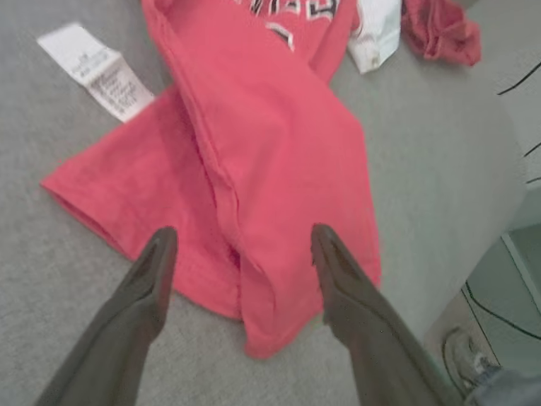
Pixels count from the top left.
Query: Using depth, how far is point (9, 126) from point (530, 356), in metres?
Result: 1.122 metres
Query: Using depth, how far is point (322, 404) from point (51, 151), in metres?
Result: 0.215 metres
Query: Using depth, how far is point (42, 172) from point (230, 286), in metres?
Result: 0.103 metres
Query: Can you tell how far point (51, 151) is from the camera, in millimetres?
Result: 148 millimetres
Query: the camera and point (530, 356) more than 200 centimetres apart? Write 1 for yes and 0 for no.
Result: 0
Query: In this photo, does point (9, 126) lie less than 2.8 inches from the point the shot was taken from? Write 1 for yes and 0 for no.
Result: 0
